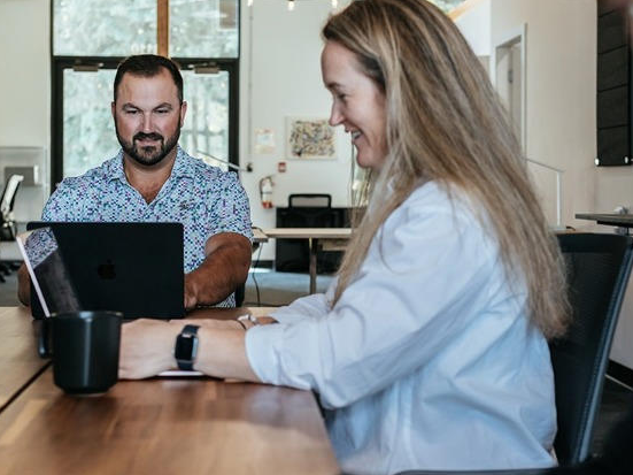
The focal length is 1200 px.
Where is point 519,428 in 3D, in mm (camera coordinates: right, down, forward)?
(311, 291, 1818)

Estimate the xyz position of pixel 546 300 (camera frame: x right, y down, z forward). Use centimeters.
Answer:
(35, 10, 184)

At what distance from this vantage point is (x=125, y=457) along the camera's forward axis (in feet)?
4.19

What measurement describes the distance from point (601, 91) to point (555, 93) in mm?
1206

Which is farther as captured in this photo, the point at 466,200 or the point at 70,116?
the point at 70,116

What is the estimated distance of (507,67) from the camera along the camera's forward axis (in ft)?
35.0

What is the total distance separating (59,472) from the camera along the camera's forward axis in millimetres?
1205

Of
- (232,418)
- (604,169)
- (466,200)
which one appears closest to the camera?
(232,418)

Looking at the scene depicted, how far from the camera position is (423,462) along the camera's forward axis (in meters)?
1.80

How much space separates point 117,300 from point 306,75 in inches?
557

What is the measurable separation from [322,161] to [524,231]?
47.1 feet

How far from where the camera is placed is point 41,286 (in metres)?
2.11

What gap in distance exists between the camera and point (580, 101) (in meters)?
8.17

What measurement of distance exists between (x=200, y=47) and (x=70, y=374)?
1488cm

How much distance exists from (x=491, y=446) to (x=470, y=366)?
0.42ft

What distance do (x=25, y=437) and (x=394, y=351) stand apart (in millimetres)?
568

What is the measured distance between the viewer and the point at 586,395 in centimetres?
177

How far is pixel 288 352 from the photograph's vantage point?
1.73m

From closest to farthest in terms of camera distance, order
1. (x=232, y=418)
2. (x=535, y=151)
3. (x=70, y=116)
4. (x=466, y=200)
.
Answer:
(x=232, y=418)
(x=466, y=200)
(x=535, y=151)
(x=70, y=116)

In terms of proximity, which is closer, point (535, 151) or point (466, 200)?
point (466, 200)

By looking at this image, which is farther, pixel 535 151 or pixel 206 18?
pixel 206 18

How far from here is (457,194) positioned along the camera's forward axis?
1.81 meters

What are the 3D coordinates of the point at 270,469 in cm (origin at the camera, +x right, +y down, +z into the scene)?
(-5, 24, 122)
